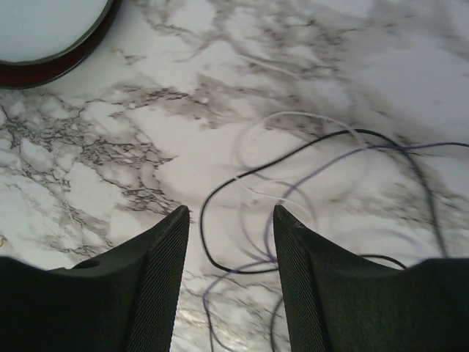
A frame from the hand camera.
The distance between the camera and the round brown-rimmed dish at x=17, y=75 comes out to 9.4in.
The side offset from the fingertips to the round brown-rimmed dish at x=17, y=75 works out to 7.0in left.
